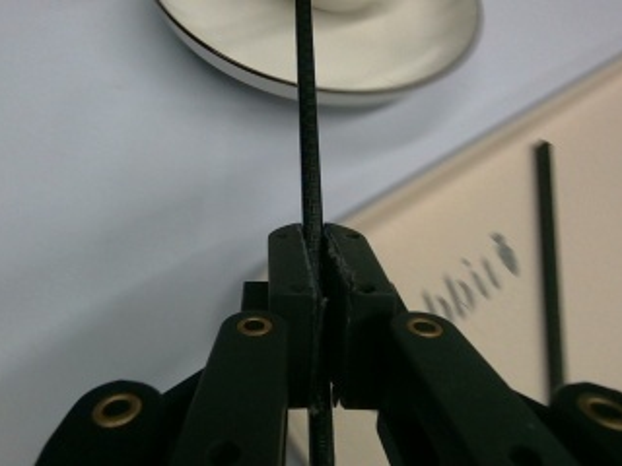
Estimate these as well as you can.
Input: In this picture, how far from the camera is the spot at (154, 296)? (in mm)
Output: 158 millimeters
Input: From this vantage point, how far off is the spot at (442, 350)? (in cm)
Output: 6.6 centimeters
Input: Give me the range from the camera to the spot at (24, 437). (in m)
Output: 0.129 meters
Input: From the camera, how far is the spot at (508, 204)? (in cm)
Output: 21.6 centimeters
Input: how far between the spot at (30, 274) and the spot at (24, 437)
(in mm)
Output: 57 millimeters
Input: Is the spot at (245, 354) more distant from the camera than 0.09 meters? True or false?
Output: false
